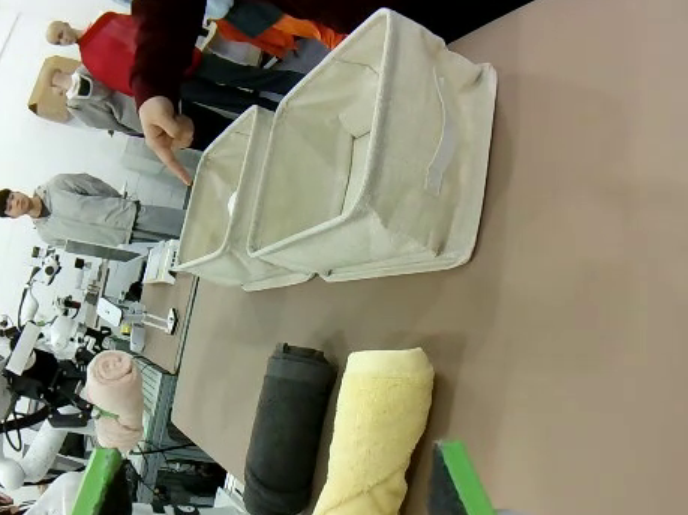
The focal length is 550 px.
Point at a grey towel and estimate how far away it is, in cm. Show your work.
Pixel: (290, 431)
Edge pixels: (252, 428), (319, 443)
Size in pixels = √((319 - 252)² + (443 - 428)²) = 69 px
Actual size ≈ 8.0 cm
Distance = focal length × actual size / size in pixels = 550 × 8.0 / 69 = 63.8 cm
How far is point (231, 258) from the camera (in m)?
0.713
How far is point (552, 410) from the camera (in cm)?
36.3
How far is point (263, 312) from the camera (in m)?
0.926
